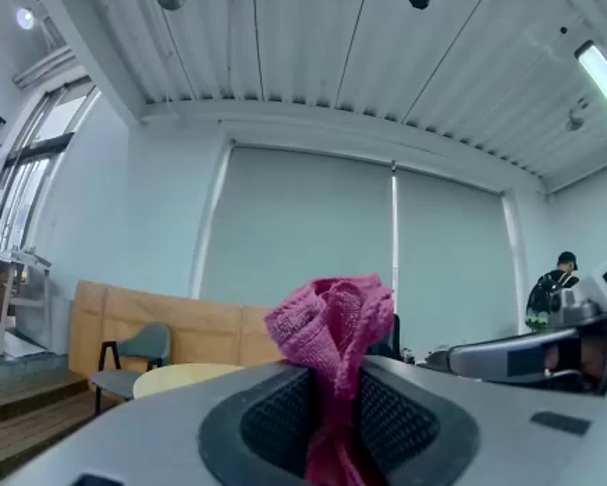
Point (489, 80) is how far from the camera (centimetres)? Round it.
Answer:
Approx. 118cm.
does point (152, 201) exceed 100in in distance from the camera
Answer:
No.
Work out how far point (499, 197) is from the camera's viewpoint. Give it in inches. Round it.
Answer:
Approx. 83in.
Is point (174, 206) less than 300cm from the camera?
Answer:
Yes.
